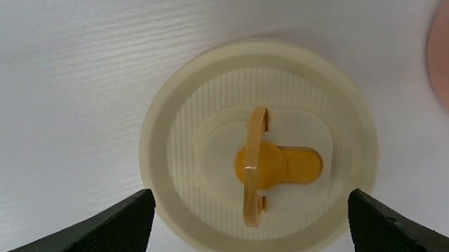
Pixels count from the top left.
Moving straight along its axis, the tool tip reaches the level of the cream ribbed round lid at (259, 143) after 29 millimetres.
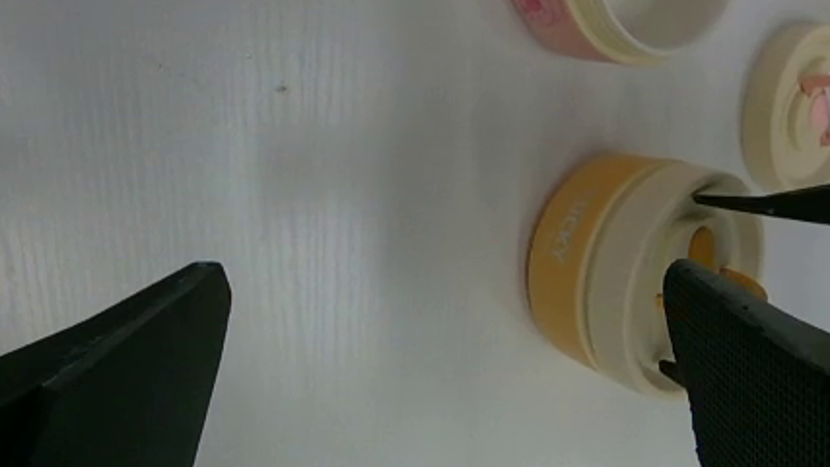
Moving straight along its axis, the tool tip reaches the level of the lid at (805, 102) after 274 millimetres.
